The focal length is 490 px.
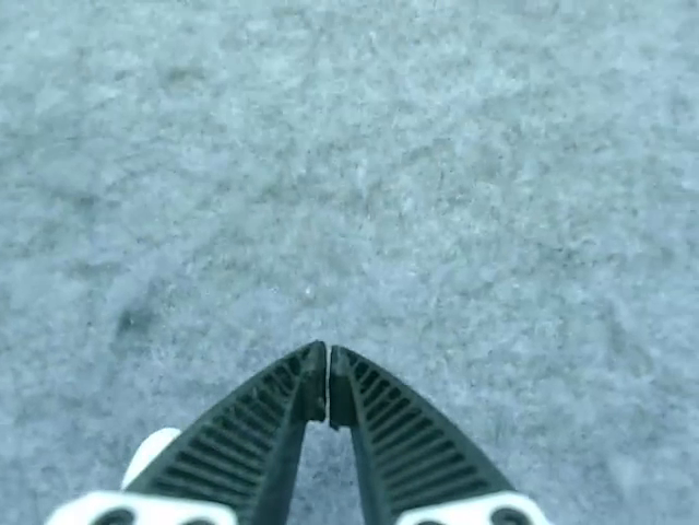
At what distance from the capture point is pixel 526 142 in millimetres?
173

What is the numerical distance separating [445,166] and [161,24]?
133 mm

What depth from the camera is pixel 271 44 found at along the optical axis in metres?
0.196

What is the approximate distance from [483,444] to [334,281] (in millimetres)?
66

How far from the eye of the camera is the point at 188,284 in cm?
16.5

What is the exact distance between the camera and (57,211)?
0.178 metres

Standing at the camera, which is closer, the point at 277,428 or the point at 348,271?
the point at 277,428

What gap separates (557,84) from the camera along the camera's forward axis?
180mm

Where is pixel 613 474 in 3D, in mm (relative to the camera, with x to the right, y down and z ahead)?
(70, 59, 138)

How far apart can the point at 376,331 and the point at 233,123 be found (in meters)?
0.096

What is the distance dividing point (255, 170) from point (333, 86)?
0.146ft

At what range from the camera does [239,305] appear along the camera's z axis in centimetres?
16.1

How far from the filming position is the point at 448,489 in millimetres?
83

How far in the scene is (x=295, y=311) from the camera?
0.522 feet

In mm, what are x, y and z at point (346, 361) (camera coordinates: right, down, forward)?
(-4, 24, 121)

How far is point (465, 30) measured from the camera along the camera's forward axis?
19.1 cm

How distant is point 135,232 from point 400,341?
0.099 meters

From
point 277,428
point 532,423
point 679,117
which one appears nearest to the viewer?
point 277,428

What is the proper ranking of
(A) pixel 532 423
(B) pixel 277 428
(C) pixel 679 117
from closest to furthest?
1. (B) pixel 277 428
2. (A) pixel 532 423
3. (C) pixel 679 117

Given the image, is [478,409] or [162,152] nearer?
[478,409]

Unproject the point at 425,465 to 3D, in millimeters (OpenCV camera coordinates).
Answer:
(11, 36, 89)

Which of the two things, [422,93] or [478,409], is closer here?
[478,409]

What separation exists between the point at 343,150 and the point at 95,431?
0.399 ft
